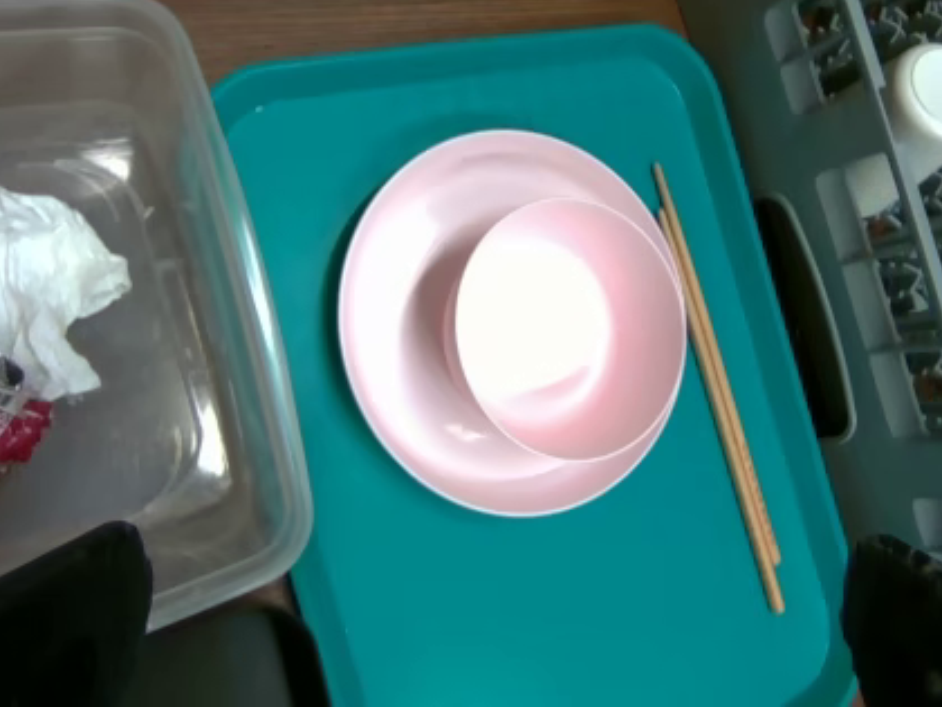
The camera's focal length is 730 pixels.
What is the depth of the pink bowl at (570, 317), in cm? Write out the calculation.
Actual size ≈ 12.2 cm
Edge pixels: (569, 200), (569, 458)
Size in pixels = 458 − 200 = 258 px
Depth = focal length × actual size ÷ size in pixels = 730 × 12.2 ÷ 258 = 34.5 cm
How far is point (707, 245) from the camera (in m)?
0.43
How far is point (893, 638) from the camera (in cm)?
8.5
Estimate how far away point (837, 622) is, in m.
0.43
